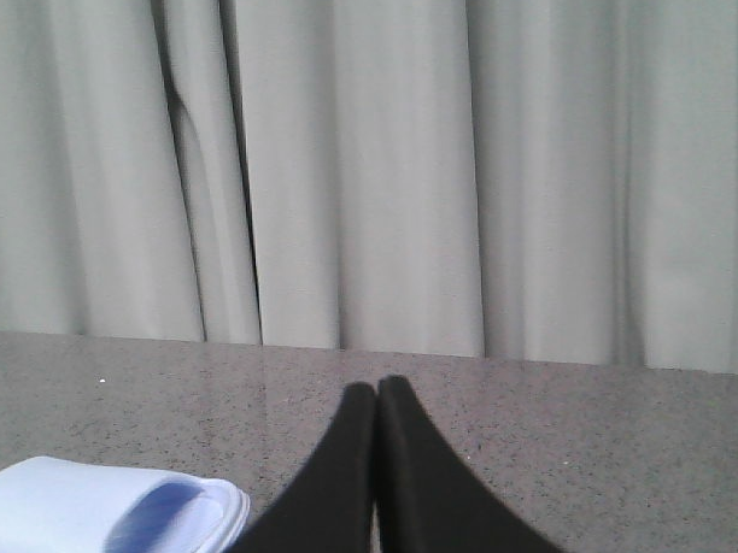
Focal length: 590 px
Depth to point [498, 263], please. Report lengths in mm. 645 mm.
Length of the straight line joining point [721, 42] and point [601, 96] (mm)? 110 mm.
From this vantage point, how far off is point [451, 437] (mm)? 496 mm.
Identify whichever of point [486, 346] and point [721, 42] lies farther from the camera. Point [486, 346].
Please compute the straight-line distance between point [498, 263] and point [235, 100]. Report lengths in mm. 349 mm.
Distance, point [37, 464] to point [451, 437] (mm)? 306 mm.
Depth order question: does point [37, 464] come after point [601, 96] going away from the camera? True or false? False.
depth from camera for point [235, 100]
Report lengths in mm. 673 mm.
